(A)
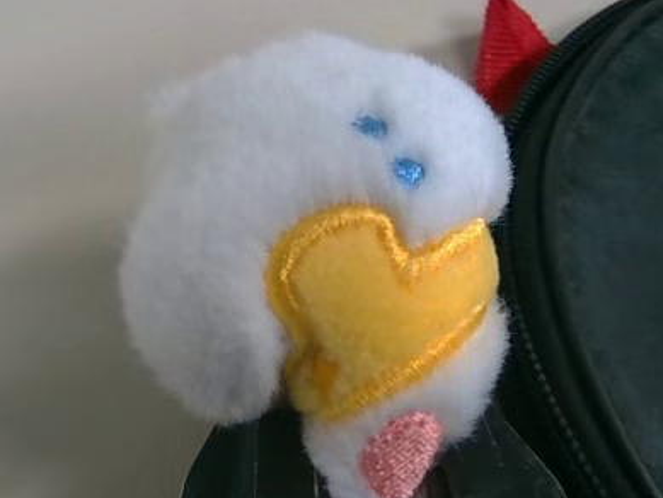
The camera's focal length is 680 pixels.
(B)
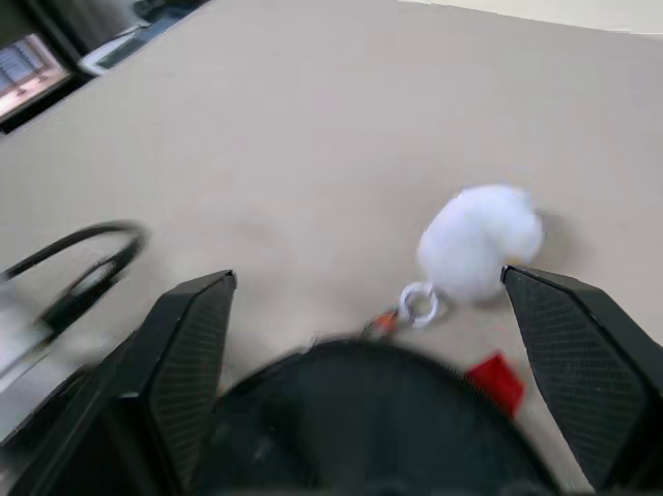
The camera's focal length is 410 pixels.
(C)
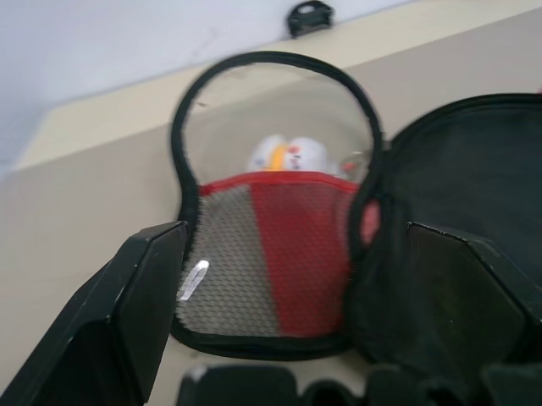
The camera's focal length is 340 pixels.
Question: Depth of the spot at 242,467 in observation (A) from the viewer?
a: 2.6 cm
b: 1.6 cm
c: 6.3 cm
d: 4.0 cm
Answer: c

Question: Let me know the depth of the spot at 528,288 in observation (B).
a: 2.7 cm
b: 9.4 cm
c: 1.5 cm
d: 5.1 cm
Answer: b

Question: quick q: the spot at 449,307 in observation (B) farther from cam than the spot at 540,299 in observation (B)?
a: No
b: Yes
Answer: b

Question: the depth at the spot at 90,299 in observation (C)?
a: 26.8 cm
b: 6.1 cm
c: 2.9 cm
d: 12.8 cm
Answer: b

